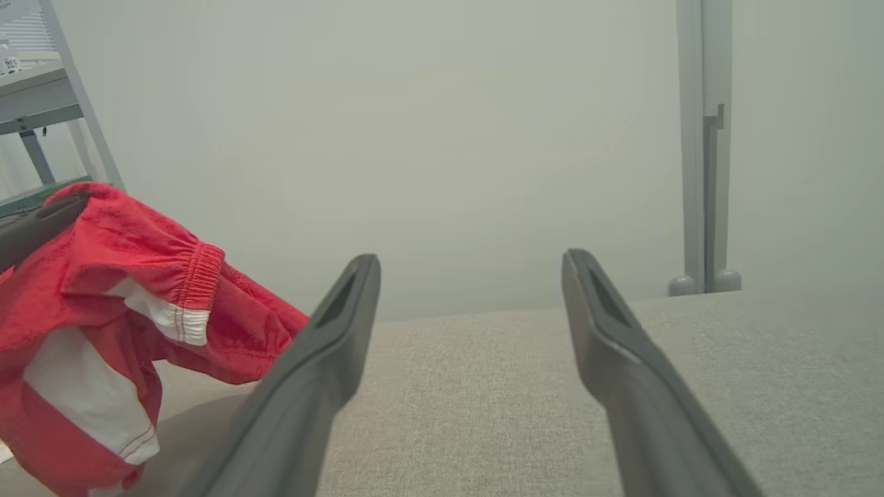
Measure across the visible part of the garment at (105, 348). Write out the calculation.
True span ≈ 14.8 cm
Edges: (16, 457), (197, 239)
Apparent span = √((197 - 16)² + (457 - 239)²) = 283 px
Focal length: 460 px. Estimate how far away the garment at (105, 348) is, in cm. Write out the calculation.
Distance = focal length × true span / apparent span = 460 × 14.8 / 283 = 24.1 cm
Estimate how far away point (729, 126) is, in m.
0.637
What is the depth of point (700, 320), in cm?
39.7
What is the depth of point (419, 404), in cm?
34.4
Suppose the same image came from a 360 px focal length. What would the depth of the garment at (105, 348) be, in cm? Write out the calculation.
Distance = focal length × true span / apparent span = 360 × 14.8 / 283 = 18.8 cm
